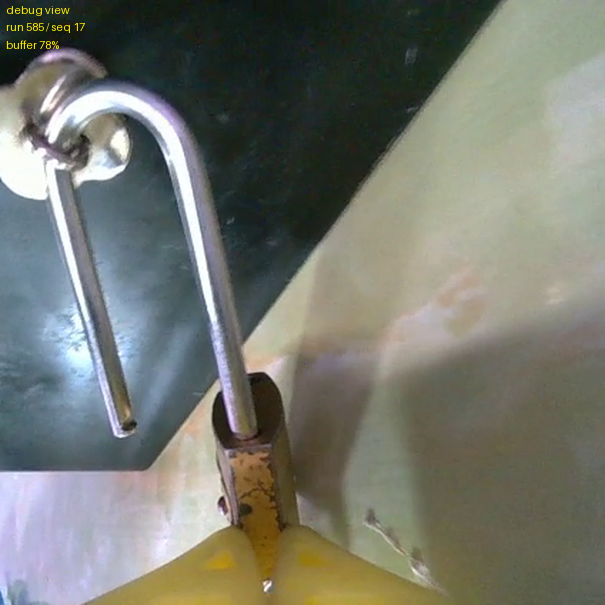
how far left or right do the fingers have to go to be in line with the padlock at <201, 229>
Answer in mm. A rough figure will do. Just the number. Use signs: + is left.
+9
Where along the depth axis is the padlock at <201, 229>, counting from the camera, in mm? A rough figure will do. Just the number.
77
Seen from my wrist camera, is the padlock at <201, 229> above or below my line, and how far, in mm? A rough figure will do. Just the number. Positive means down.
-54
